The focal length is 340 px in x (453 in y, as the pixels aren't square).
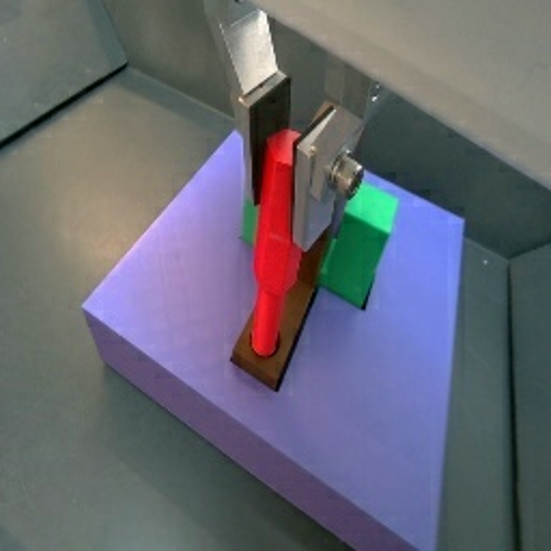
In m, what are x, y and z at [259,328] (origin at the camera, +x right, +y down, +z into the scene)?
(-0.006, 0.022, 0.185)

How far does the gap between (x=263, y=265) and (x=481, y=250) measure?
0.327 m

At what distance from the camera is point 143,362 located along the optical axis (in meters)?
0.215

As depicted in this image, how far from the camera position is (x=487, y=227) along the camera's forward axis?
1.224 feet

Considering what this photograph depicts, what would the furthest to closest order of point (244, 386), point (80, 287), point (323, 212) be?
point (80, 287), point (244, 386), point (323, 212)

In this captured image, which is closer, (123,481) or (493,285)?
(123,481)

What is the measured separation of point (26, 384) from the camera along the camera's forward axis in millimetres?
240

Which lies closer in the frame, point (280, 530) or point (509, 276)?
point (280, 530)

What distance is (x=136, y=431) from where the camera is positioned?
23.4 centimetres

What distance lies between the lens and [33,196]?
1.094ft

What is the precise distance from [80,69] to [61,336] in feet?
0.994

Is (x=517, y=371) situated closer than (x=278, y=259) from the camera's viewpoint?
No

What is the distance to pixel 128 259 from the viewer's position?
0.240 meters

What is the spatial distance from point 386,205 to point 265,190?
106 millimetres

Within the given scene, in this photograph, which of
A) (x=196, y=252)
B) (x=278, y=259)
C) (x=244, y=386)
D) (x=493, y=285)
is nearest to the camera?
(x=278, y=259)

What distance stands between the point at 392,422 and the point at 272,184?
13.6 cm

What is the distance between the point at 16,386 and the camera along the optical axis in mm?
239

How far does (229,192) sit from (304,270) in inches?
3.91

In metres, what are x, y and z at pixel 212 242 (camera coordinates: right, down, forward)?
(-0.044, -0.019, 0.259)

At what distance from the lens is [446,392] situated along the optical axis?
0.217m

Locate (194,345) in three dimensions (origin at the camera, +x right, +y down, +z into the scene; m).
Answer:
(-0.047, 0.033, 0.212)

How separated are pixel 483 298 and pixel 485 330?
3.3cm

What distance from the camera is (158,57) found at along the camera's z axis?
463mm
